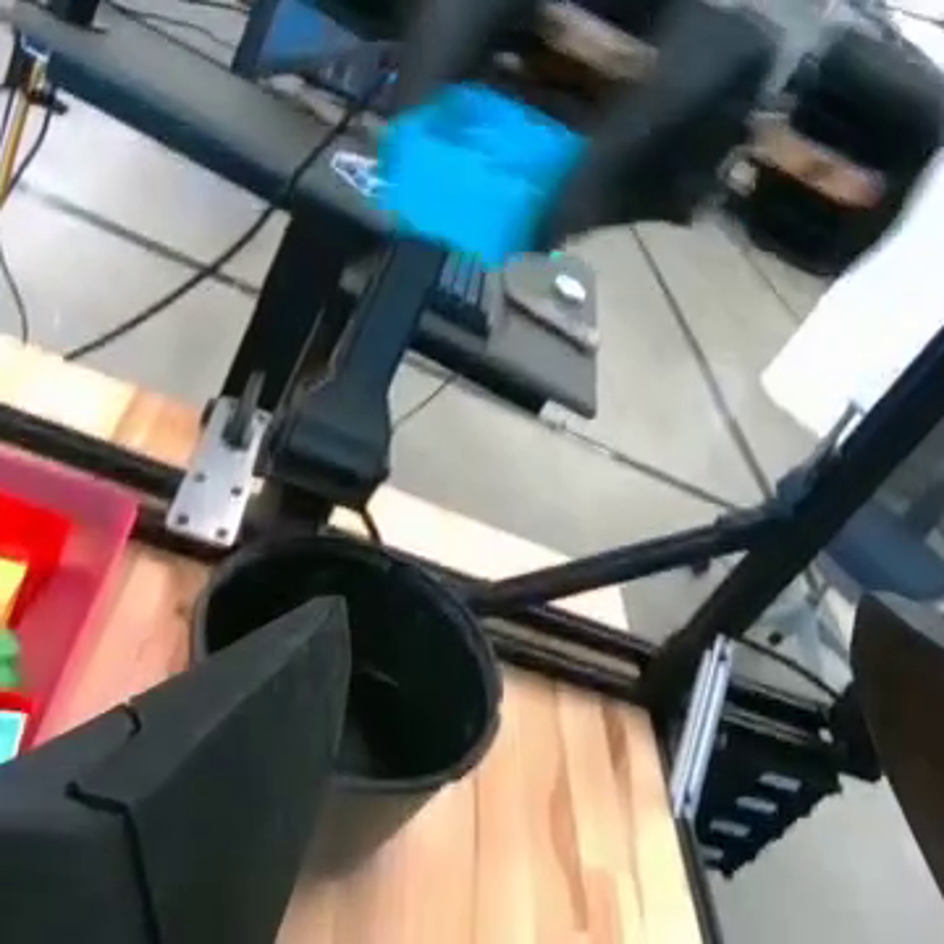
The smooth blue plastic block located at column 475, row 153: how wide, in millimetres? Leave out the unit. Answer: 36
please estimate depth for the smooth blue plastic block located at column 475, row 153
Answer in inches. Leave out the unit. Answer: 6.7
